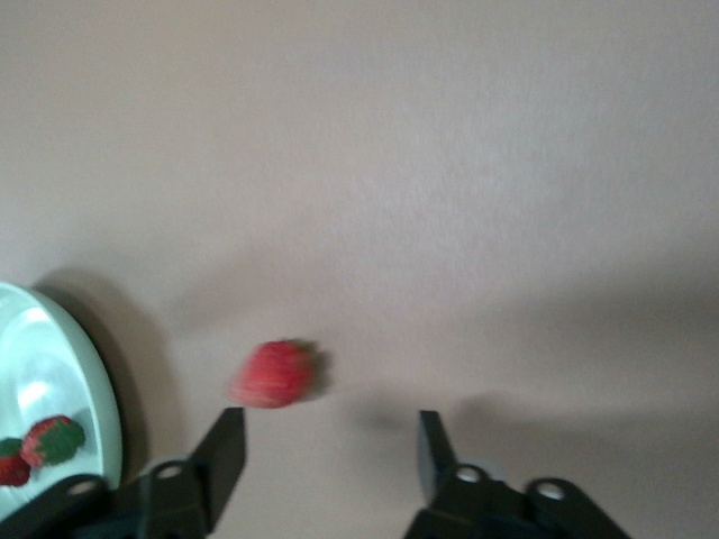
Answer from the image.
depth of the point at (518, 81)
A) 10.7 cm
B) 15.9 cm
B
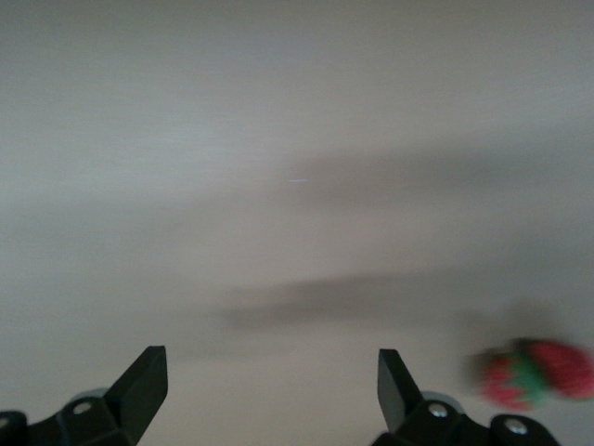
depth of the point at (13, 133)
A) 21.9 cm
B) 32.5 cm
A
